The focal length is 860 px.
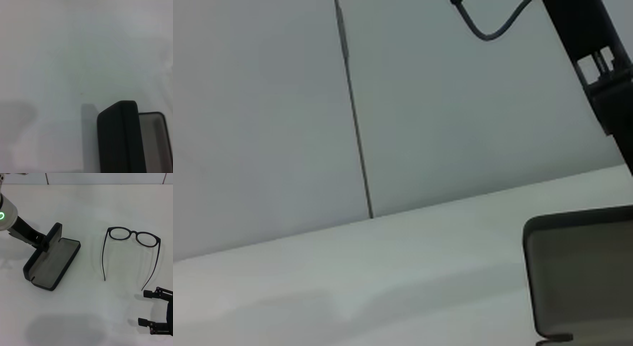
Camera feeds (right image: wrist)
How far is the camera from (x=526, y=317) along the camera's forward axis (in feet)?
1.737

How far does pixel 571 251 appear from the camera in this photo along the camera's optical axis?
1.382 ft

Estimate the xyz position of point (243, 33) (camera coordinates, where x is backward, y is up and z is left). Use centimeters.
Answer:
(-75.7, 12.1, 13.8)

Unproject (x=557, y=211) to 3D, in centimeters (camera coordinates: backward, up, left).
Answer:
(-76.4, -3.4, -13.8)

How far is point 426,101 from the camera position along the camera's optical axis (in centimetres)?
82.1

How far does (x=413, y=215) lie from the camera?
82.0 centimetres

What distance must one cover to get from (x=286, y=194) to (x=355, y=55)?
14.3 centimetres

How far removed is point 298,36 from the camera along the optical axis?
771 millimetres

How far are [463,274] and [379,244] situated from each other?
120 millimetres

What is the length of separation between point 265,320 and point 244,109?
243 mm

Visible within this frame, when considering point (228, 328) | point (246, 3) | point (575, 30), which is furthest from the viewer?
point (246, 3)

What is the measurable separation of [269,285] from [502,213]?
225mm

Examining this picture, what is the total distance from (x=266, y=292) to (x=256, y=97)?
0.655 ft

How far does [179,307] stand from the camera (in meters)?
0.643

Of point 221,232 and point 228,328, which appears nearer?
point 228,328

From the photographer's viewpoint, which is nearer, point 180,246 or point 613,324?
point 613,324

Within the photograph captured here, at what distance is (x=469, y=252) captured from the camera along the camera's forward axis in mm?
678

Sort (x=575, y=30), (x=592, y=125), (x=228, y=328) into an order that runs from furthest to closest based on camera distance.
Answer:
(x=592, y=125)
(x=228, y=328)
(x=575, y=30)

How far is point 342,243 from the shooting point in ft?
2.462

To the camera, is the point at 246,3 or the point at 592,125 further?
the point at 592,125

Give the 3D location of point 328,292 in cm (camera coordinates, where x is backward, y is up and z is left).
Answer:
(-63.2, -8.6, 5.4)

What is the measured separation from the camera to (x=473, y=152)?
2.786 ft

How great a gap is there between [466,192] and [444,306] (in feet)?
0.979
